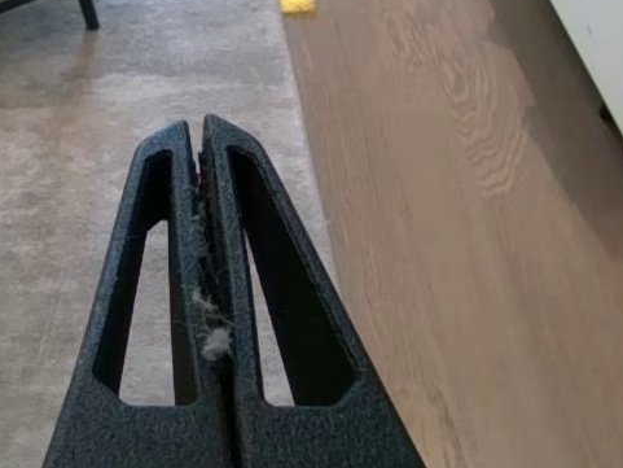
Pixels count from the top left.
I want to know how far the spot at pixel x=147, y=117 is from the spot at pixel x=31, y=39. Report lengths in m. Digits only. 0.38
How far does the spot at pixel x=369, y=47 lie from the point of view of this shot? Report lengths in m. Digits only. 1.68
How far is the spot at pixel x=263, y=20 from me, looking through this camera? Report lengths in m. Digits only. 1.70
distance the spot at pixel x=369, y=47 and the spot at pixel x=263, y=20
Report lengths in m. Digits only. 0.22
